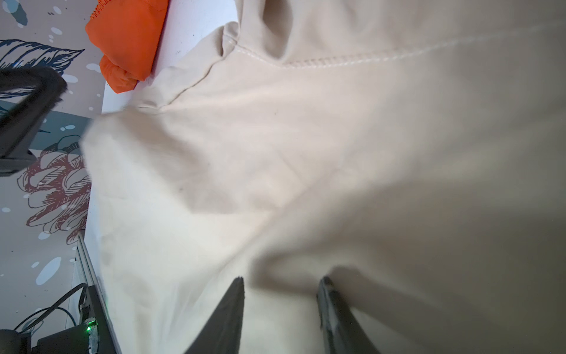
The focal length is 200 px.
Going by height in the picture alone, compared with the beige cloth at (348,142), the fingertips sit lower.
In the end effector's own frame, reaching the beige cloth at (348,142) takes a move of 2.9 cm right, 6.1 cm up and 1.7 cm forward.
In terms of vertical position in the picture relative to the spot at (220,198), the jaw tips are further down.
